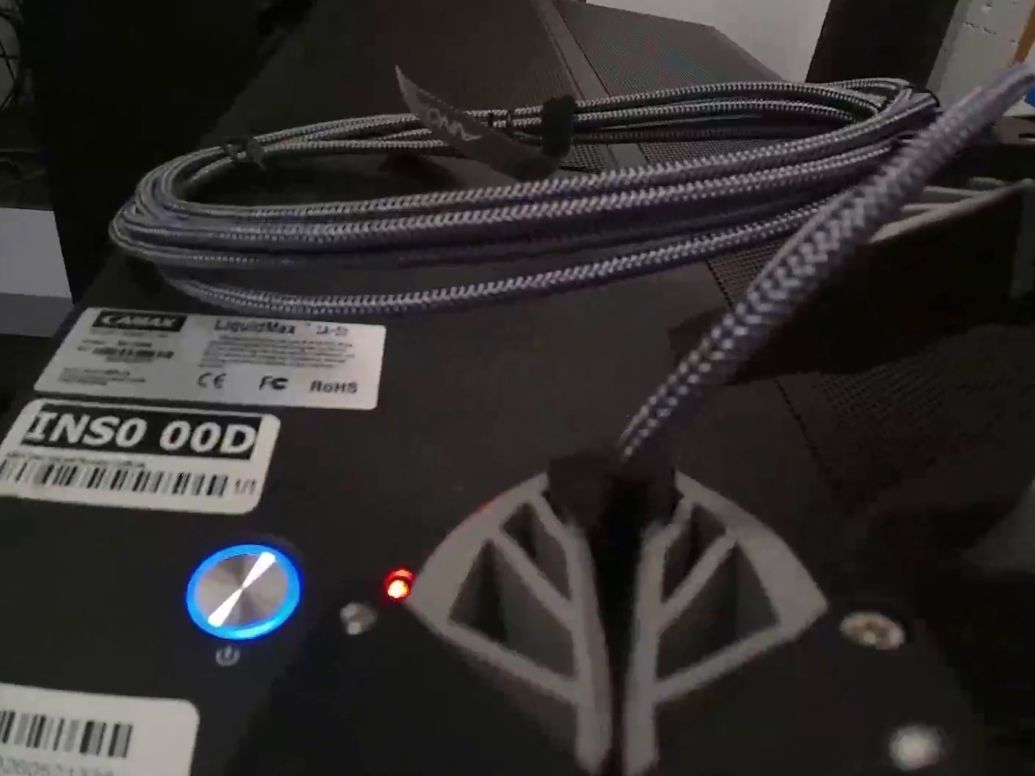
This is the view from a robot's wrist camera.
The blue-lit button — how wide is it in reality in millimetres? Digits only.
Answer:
18
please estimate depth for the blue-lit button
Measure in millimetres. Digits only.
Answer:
108
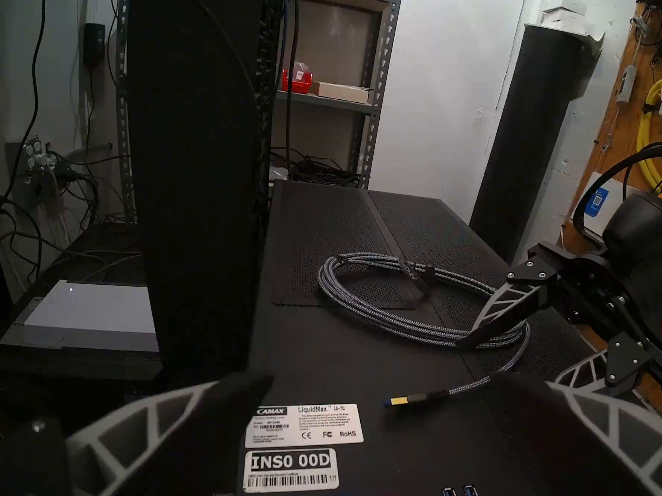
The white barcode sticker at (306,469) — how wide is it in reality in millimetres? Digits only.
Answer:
23
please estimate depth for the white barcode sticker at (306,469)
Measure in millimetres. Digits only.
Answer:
195
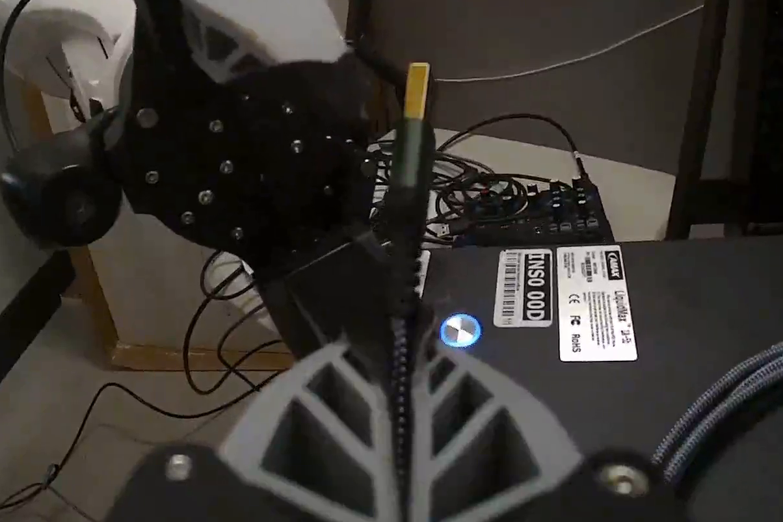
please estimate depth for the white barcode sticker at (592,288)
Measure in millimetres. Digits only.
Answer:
281
